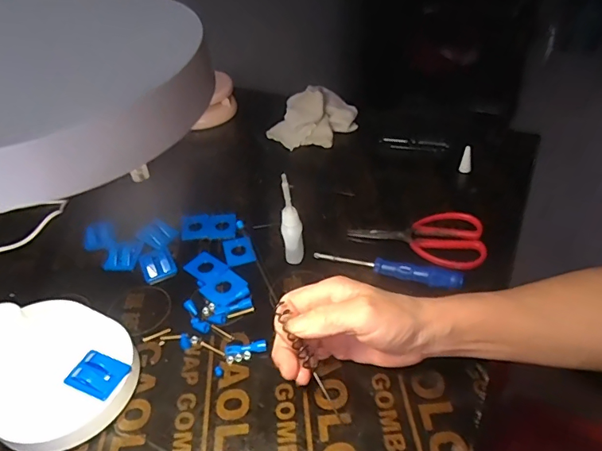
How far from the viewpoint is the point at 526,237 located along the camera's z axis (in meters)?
1.910

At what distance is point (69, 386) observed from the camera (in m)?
0.370

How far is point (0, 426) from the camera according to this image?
350 millimetres

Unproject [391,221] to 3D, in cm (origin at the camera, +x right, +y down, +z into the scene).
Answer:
(10.8, -0.4, 54.7)

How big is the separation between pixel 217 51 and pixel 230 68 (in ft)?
0.591

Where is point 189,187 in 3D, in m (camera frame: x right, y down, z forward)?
(-0.150, -0.051, 0.618)

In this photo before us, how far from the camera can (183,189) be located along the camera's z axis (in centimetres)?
61.6

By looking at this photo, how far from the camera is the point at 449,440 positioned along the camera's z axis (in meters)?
0.346

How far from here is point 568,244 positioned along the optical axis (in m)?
1.906

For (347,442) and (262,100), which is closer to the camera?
(347,442)

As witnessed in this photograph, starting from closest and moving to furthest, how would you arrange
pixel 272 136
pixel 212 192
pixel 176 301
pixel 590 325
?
pixel 590 325
pixel 176 301
pixel 212 192
pixel 272 136

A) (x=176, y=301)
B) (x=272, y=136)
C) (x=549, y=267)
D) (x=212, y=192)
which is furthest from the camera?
(x=549, y=267)

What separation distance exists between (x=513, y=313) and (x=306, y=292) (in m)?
0.159

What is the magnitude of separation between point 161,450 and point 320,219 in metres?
0.292

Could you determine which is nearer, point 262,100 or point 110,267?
point 110,267

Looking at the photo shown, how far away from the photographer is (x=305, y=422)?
0.364 meters

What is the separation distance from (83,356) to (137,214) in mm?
219

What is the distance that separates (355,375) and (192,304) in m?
0.175

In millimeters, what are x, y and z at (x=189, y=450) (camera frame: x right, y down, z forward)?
(-86, 174, 353)

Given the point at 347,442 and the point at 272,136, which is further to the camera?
the point at 272,136

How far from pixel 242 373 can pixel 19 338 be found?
201 millimetres

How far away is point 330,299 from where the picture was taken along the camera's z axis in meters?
0.357

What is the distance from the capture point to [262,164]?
25.04 inches
